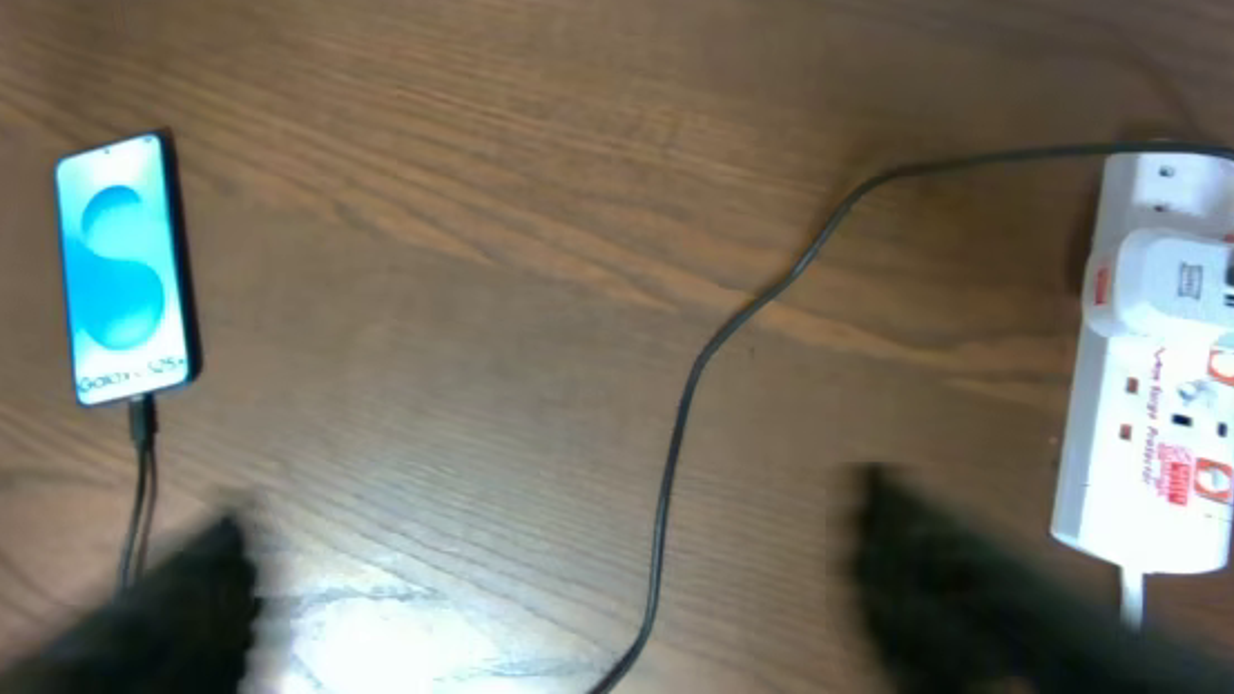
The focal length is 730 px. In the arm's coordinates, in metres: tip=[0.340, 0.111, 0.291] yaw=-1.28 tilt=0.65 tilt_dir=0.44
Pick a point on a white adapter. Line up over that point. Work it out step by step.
White adapter: at (1143, 516)
Going straight down, the gripper lands at: (595, 476)
Offset right in the picture ≈ 0.248 m
Offset up in the picture ≈ -0.014 m
Picture right, in the arm's axes = (cos(yaw), sin(yaw)) = (cos(-1.28), sin(-1.28)) = (0.287, -0.958)
Picture up, in the arm's axes = (-sin(yaw), cos(yaw)) = (0.958, 0.287)
Move = offset right × picture right + offset up × picture up = 0.248 × (0.287, -0.958) + (-0.014) × (0.958, 0.287) = (0.058, -0.242) m
Target = tip + move = (0.340, 0.111) + (0.058, -0.242) = (0.398, -0.131) m
Length of the move = √(0.058² + (-0.242)²) = 0.249 m
Lined up before moving (within 0.02 m)? 0.249 ≥ 0.02, so no
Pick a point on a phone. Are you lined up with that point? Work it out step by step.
Phone: at (135, 355)
Going straight down, the gripper lands at: (595, 476)
Offset right in the picture ≈ -0.266 m
Offset up in the picture ≈ 0.064 m
Picture right, in the arm's axes = (cos(yaw), sin(yaw)) = (cos(-1.28), sin(-1.28)) = (0.287, -0.958)
Picture up, in the arm's axes = (-sin(yaw), cos(yaw)) = (0.958, 0.287)
Move = offset right × picture right + offset up × picture up = -0.266 × (0.287, -0.958) + 0.064 × (0.958, 0.287) = (-0.015, 0.273) m
Target = tip + move = (0.340, 0.111) + (-0.015, 0.273) = (0.325, 0.384) m
Length of the move = √((-0.015)² + 0.273²) = 0.273 m
Lined up (within 0.02 m)? 0.273 ≥ 0.02, so no
